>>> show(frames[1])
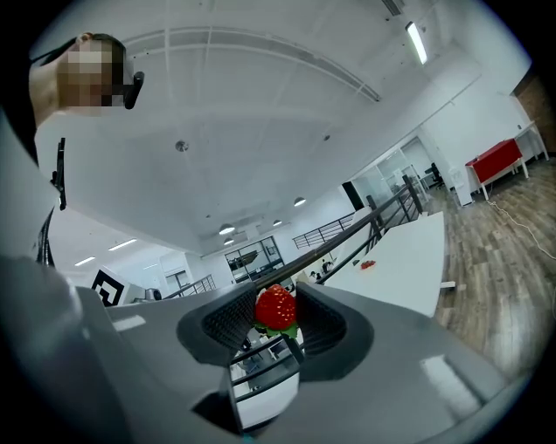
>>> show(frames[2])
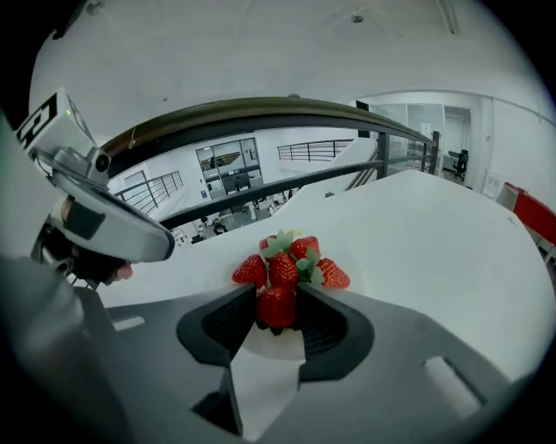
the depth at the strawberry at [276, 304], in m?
Looks like 0.09 meters.
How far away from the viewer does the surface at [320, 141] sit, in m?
It's roughly 4.22 meters from the lens.
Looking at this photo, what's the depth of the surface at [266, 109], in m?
Close to 0.25 meters.
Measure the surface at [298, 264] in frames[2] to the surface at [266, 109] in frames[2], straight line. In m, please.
I get 0.33 meters.
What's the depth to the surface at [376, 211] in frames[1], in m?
The depth is 1.40 meters.
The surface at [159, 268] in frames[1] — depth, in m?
Close to 3.82 meters.
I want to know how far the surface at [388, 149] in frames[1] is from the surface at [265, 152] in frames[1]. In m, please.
I'd say 3.52 meters.
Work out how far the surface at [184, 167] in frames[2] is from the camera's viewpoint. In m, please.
Somewhere near 5.82 meters.
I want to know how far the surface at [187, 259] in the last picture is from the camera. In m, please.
0.18 meters from the camera.
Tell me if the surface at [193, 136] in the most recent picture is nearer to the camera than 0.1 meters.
no
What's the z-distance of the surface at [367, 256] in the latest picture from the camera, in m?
It's 0.14 meters away.
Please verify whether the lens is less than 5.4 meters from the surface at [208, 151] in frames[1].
yes
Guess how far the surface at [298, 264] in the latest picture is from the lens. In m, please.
The camera is 0.11 meters from the surface at [298, 264] in the latest picture.
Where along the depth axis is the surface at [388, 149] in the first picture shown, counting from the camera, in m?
Around 2.80 meters.
